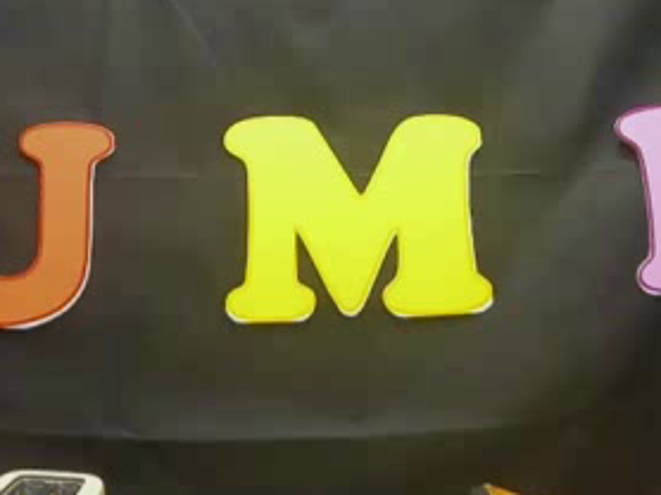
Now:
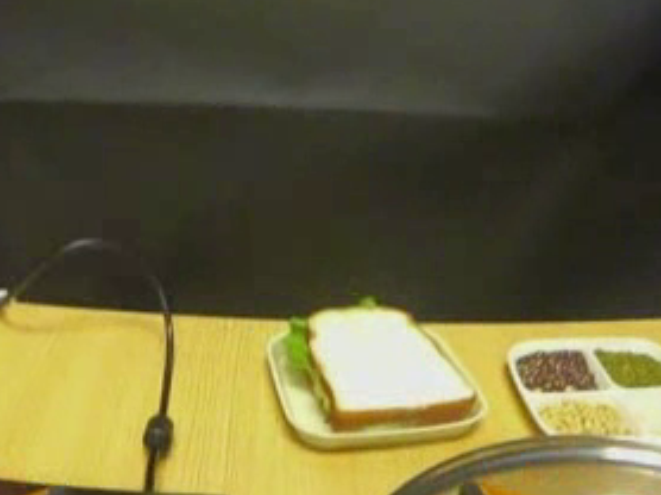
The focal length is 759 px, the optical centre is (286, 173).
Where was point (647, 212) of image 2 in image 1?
[636, 472]
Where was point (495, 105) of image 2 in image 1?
[510, 413]
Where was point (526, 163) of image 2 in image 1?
[538, 451]
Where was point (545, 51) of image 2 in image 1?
[543, 368]
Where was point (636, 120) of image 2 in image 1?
[617, 407]
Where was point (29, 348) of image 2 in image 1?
out of view
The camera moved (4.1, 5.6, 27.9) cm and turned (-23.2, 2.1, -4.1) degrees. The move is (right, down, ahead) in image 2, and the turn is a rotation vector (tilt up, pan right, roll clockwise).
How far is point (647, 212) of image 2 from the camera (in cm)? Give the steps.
Same point in image 1: (636, 472)
Lens distortion: too large to triangulate
Estimated depth ~ 73.1 cm
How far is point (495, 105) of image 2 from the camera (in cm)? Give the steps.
Same point in image 1: (510, 413)
Lens distortion: too large to triangulate
Estimated depth ~ 71.5 cm
